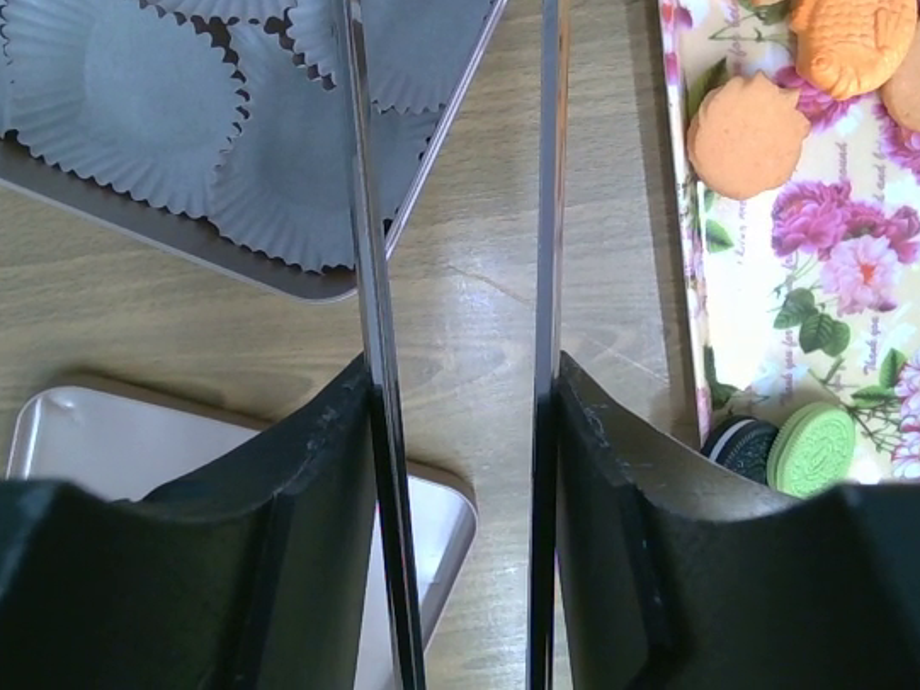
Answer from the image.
Input: which is farther from the gripper fingertips, the orange cookie at (747, 133) or the floral tray at (849, 286)?
Output: The floral tray
Input: Toward the orange cookie at (747, 133), does the black cookie at (740, 444) need to move up or down in the image?
Output: Up
Input: To widen the gripper's gap from the green cookie at (812, 452), is a move to the left or to the right needed?
Output: Left
Input: In this photo, is the gripper on the right or the left side of the black cookie at (740, 444)?
Output: Left
Input: If the gripper travels 10 mm the way it's pointing, do its fingertips pass the point level with the black cookie at (740, 444)? Write 1 for yes and 0 for no.
Output: 0
Input: In image coordinates, must the orange cookie at (747, 133) move up or down to reach the green cookie at (812, 452)?
Output: Down
